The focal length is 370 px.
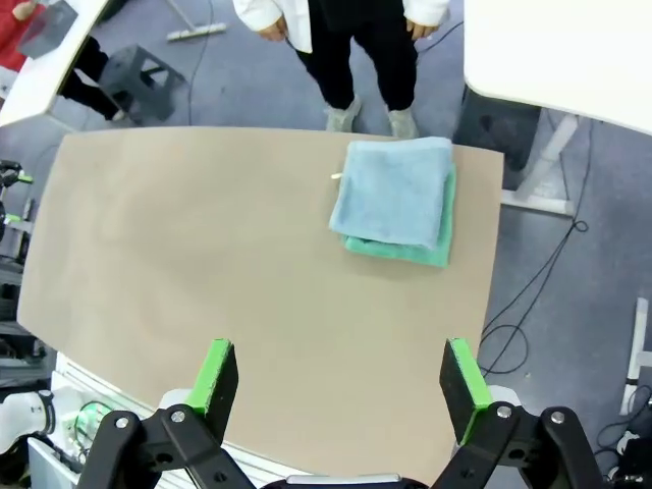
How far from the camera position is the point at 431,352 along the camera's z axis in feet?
1.806

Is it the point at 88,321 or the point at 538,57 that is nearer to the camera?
the point at 538,57

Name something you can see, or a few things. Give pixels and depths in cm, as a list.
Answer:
- blue towel (393, 192): 58.3 cm
- green towel (440, 238): 55.9 cm

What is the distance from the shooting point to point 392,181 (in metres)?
0.582

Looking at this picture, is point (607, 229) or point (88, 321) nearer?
point (88, 321)

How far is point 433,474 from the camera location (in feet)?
1.671

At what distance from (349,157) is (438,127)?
111.8cm

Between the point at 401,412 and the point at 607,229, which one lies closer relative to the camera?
the point at 401,412

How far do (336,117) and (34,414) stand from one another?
155.3 cm

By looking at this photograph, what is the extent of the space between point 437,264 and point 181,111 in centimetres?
193.7

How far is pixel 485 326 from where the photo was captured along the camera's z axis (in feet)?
4.408

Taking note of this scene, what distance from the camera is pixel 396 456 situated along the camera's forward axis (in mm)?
529

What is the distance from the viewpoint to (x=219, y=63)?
6.434 ft

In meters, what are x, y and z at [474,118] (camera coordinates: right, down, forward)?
(0.537, -0.493, 1.223)

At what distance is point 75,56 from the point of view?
42.45 inches

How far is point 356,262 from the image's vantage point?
0.609 m

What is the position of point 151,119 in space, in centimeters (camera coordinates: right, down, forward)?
(-109.2, -82.4, 200.3)

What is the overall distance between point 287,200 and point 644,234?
1588mm
